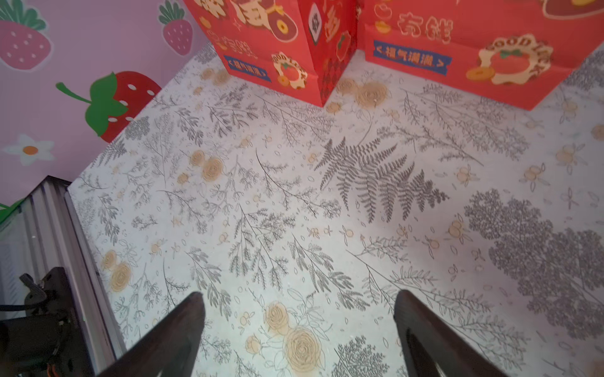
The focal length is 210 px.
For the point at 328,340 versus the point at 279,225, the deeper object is the point at 279,225.
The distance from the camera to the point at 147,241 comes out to 32.9 cm.
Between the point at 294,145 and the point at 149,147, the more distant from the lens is the point at 149,147.
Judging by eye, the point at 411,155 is 26.4 cm from the camera.
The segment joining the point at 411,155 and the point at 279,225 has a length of 18.8 cm.
